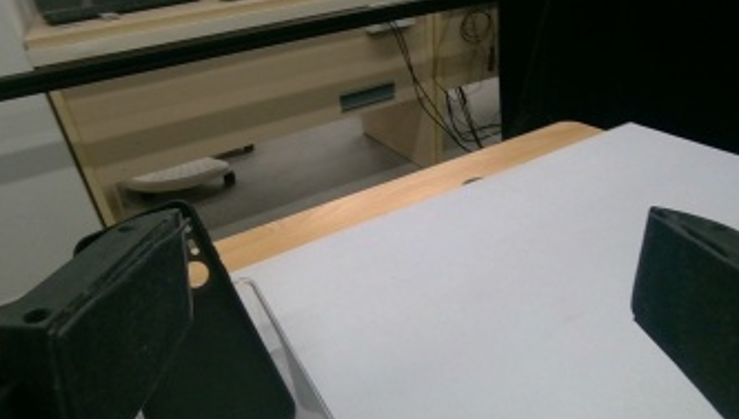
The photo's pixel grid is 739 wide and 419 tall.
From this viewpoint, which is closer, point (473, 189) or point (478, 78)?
point (473, 189)

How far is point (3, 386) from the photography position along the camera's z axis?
0.183 ft

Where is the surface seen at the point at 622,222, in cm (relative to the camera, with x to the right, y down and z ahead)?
(24.7, 1.3, 47.4)

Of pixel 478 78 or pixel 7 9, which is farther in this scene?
pixel 478 78

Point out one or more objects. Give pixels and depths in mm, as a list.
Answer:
- case (220, 375): 298 mm

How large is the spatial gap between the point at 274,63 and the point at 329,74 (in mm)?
194

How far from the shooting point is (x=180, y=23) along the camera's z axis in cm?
126.8

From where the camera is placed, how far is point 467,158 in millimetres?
676

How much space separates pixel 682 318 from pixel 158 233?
91 millimetres

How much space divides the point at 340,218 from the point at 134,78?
1.012m

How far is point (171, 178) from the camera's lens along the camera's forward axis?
1880mm

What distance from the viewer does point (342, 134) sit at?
7.888ft

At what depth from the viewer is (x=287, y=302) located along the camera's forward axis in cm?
41.7

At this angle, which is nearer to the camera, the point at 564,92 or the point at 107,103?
the point at 107,103

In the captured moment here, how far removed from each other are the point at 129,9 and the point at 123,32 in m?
0.231

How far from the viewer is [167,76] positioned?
4.346 ft

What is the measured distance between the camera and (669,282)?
86 millimetres

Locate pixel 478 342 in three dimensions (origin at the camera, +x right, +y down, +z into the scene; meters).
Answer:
(0.080, 0.099, 0.361)
